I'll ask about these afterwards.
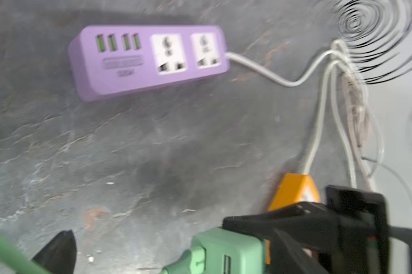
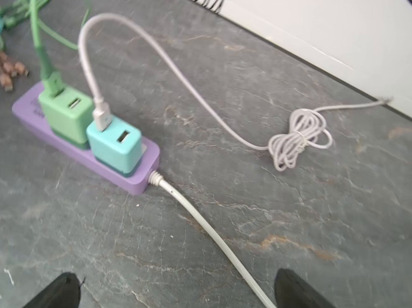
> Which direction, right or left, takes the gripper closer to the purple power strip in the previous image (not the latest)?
left
